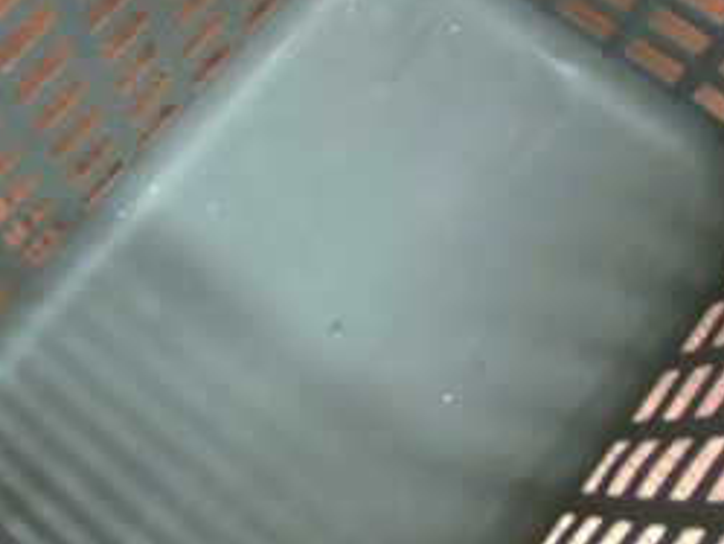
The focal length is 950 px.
(1) What's the range from the camera to the surface at 487,289? In cm, please. Leave out the unit.
Solution: 37.4
(2) what depth is the surface at 164,490 at
In cm, please. Leave out the unit.
Solution: 34.1
(3) What's the range from the camera to the surface at 446,114? In cm, please. Leave out the unit.
Solution: 39.1
(4) I need to know if the surface at 260,519 is closer than 70 centimeters to the camera.
Solution: yep
(5) please estimate depth for the surface at 495,408
In cm, please. Leave out the unit.
Solution: 36.2
(6) Estimate how far from the lens the surface at 376,36 is. In cm, please. Leave out the unit.
Solution: 39.7
(7) From the camera's point of view, is the surface at 582,48 more than 18 centimeters away?
Solution: yep
(8) Checking: how far is the surface at 487,289 from the surface at 260,519? In cm, please. Leave out the unit.
Solution: 12.2
